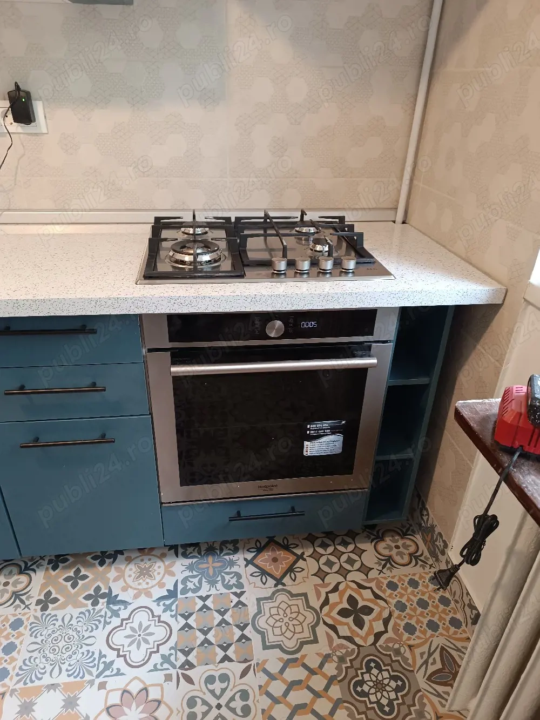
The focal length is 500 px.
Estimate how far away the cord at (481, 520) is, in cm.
82.9
